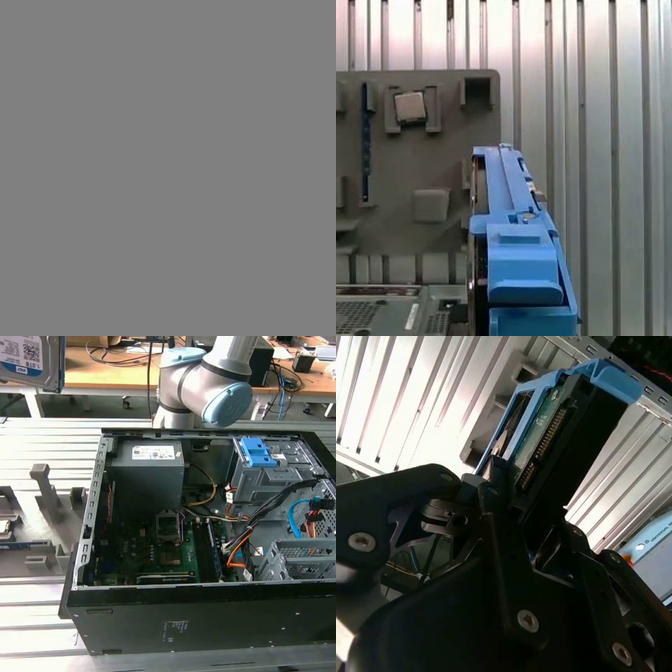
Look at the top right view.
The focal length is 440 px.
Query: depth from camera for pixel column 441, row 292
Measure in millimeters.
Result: 518
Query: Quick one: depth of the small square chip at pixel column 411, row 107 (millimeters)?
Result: 509
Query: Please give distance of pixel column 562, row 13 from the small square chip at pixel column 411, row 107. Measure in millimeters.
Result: 219
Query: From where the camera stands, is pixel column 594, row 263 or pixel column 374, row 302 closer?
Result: pixel column 374, row 302
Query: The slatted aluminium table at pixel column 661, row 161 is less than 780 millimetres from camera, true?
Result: Yes
